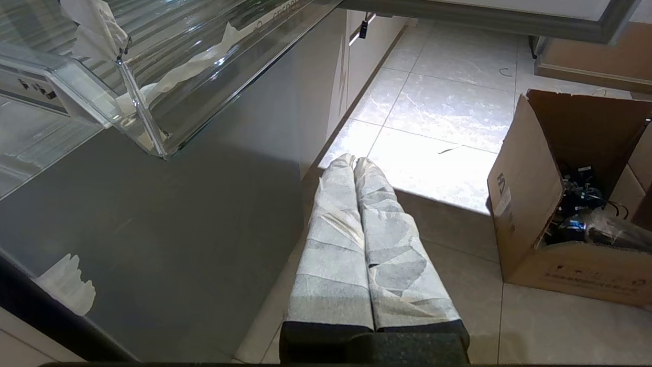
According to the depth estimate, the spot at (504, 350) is 967 mm from the camera.
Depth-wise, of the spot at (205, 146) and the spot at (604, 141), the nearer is the spot at (205, 146).
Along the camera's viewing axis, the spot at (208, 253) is 665 mm out.
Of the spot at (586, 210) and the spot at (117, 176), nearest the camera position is the spot at (117, 176).
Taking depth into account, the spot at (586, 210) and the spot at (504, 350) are 627 mm apart.
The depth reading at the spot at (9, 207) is 318 mm.
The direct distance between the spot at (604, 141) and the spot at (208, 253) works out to 1382 mm.
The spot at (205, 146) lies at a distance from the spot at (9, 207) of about 274 mm.
